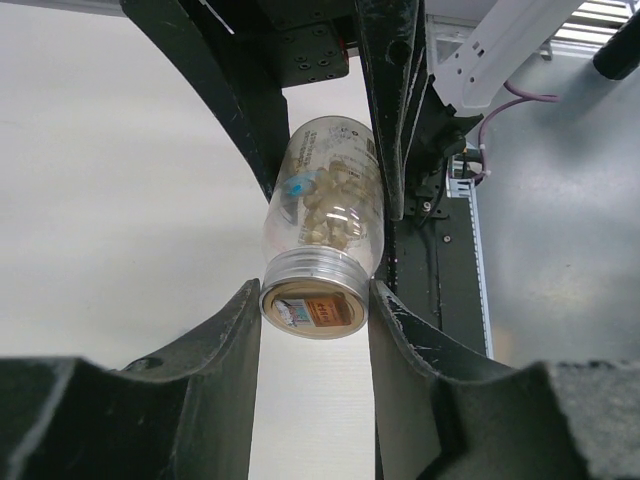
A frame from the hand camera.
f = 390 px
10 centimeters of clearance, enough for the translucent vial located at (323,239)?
yes
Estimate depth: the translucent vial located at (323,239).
about 144 millimeters
